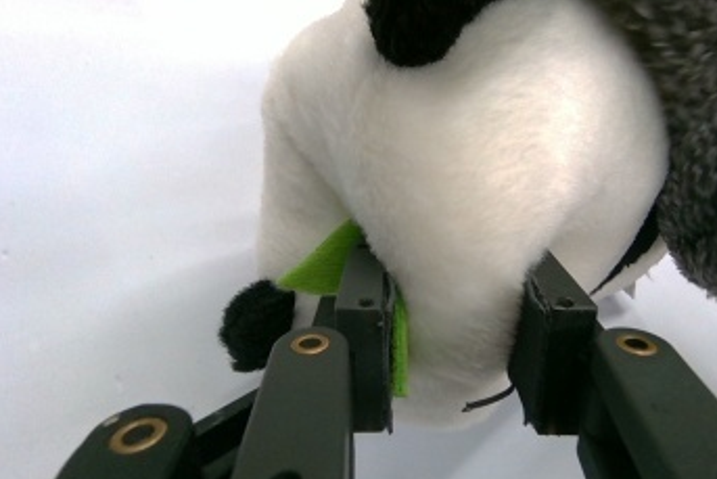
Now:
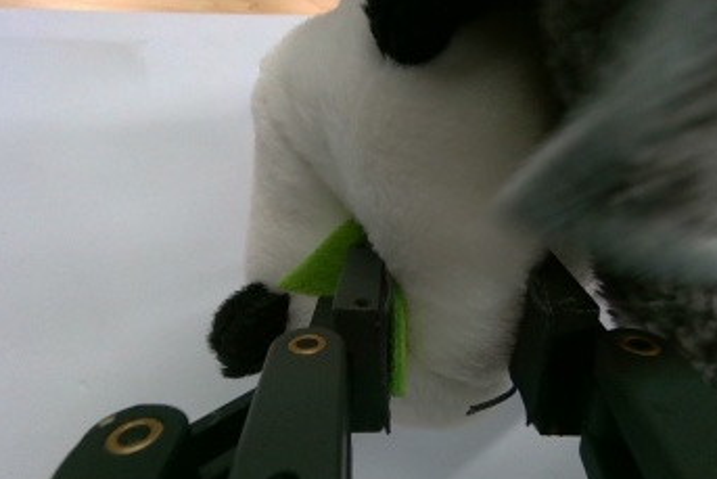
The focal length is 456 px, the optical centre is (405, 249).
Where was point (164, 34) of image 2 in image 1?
out of view
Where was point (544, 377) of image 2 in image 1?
on the gripper
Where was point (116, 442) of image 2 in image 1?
on the gripper
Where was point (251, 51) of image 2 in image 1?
[265, 26]
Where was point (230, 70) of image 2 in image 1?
[246, 45]
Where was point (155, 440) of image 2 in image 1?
on the gripper
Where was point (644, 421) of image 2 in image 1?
on the gripper
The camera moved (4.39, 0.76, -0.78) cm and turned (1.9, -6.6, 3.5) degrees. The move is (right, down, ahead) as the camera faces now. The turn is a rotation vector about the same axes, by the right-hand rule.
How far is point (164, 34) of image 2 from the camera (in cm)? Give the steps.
In image 1: out of view, so can't triangulate
Depth ≈ 30.2 cm
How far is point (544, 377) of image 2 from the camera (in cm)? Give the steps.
In image 1: it moves with the camera, so can't triangulate
Depth ≈ 7.8 cm
